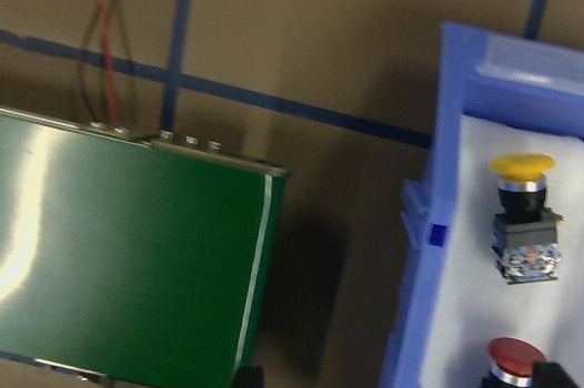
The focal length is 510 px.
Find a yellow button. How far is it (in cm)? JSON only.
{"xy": [516, 167], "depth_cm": 32.9}
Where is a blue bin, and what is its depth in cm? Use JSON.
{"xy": [514, 82], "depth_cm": 30.8}
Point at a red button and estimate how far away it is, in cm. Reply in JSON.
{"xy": [514, 356], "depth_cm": 33.9}
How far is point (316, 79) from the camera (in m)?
0.355
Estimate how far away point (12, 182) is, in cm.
30.1
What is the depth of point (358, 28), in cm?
34.9
